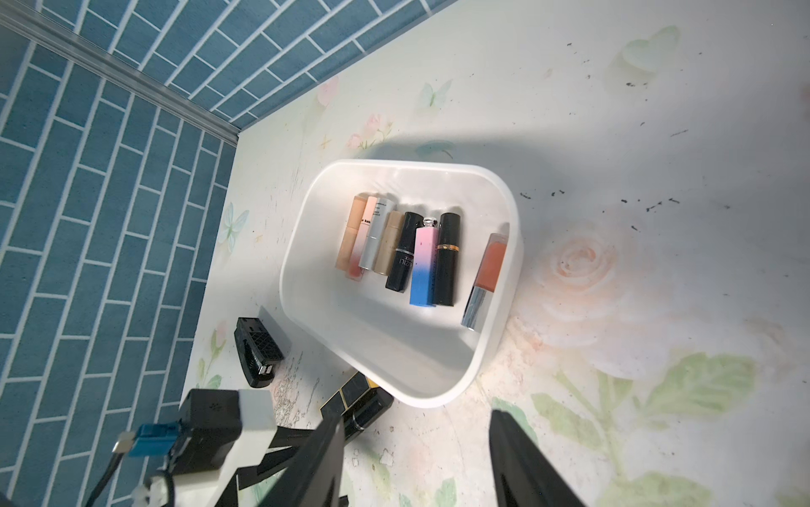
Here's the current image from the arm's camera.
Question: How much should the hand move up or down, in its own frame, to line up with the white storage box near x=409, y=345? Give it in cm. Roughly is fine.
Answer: down by 11 cm

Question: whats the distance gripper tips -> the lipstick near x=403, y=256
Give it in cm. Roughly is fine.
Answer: approximately 20 cm

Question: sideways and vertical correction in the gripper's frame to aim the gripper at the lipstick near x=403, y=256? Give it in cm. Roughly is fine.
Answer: left by 1 cm / down by 4 cm

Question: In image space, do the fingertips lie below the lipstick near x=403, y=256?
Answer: yes

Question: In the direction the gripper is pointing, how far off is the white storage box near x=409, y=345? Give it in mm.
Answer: approximately 158 mm

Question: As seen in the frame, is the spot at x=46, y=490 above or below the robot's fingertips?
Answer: below

